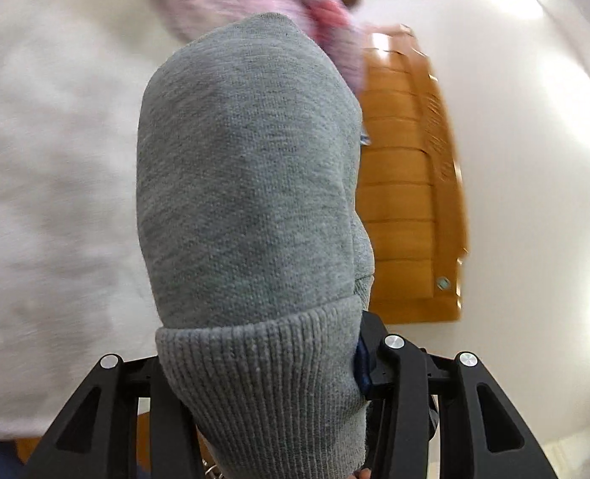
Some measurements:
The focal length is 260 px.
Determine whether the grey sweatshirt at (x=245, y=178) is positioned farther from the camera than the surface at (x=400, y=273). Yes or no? no
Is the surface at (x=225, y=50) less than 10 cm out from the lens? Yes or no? yes
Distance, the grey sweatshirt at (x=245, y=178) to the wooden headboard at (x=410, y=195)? approx. 1187 mm
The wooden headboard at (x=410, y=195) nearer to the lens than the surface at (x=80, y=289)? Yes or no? no
